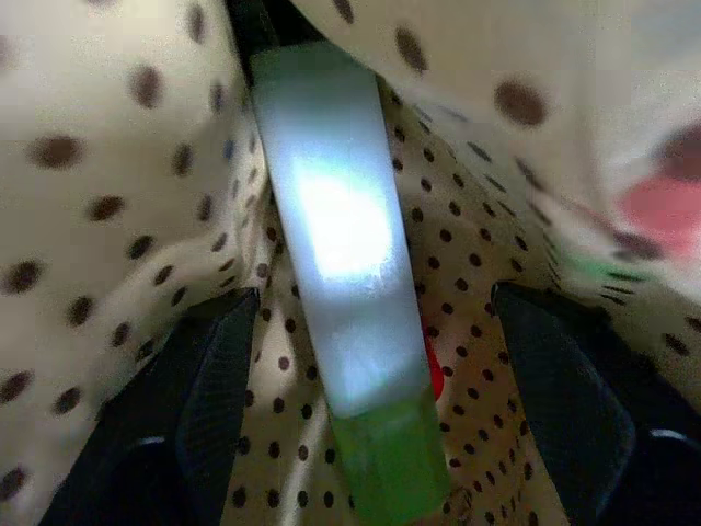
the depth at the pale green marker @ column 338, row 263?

Approx. 3.8 in.

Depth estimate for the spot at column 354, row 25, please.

Approx. 2.4 in.

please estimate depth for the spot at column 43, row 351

Approx. 2.4 in.

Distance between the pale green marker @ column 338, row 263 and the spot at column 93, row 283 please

Approx. 1.9 in.

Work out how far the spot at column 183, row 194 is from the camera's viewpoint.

Approx. 2.7 in.

